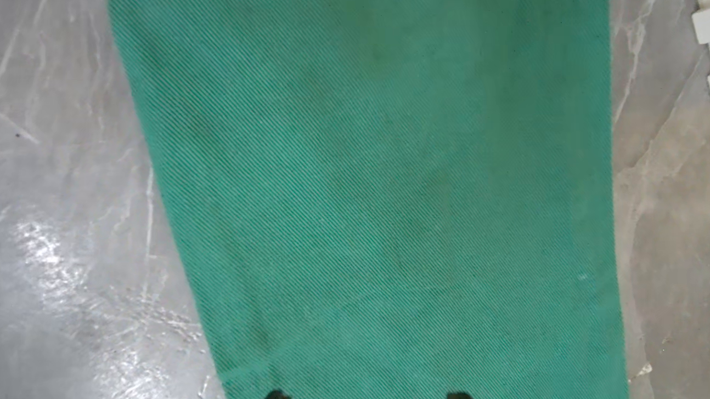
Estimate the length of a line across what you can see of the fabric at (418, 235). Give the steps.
Real size ≈ 23.6 cm
Edge pixels: (183, 261), (612, 214)
Size in the image = √((612 - 183)² + (261 - 214)²) = 432 px
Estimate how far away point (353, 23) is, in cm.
16.5
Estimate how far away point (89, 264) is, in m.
0.155
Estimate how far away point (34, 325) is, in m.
0.153
